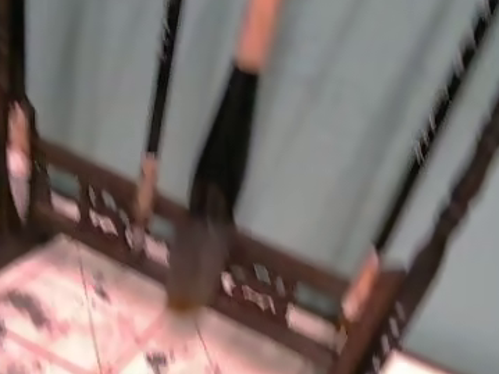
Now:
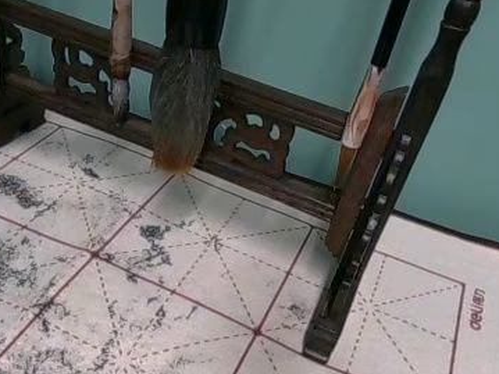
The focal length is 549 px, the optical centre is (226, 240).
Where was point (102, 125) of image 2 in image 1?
[118, 257]
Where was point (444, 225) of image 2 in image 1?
[433, 361]
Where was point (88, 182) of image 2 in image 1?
[99, 304]
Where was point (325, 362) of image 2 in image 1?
out of view
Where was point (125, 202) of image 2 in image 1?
[134, 327]
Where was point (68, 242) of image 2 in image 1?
[77, 367]
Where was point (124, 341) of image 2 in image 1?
out of view
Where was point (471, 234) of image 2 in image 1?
[459, 371]
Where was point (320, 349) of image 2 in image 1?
out of view
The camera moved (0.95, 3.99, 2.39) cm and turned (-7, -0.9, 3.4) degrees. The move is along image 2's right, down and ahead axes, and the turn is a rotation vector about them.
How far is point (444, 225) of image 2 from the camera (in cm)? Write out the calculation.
Same point in image 1: (433, 361)
Lens distortion: small
Without the rotation = (433, 361) rotated by (7, 0.9, -3.4) degrees = (444, 280)
Disparity in y = 280 − 225 = 55 px
Pixels from centre = 280 − 240 = 40 px
Depth = (focal length × move down − pixels from centre × move ahead) ÷ disparity = (549 × 3.99 − 40 × 2.39) ÷ 55 = (2190.51 − 95.6) ÷ 55 = 2094.91 ÷ 55 = 38.1 cm
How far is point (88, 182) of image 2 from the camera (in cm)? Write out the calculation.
Same point in image 1: (99, 304)
Lens distortion: small
Without the rotation = (99, 304) rotated by (7, 0.9, -3.4) degrees = (111, 244)
Disparity in y = 244 − 182 = 62 px
Pixels from centre = 244 − 240 = 4 px
Depth = (focal length × move down − pixels from centre × move ahead) ÷ disparity = (549 × 3.99 − 4 × 2.39) ÷ 62 = (2190.51 − 9.56) ÷ 62 = 2180.95 ÷ 62 = 35.2 cm
